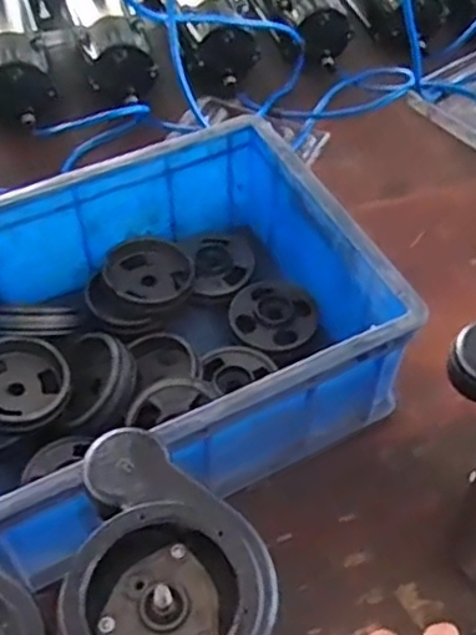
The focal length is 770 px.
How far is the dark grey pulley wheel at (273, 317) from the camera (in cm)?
75.6
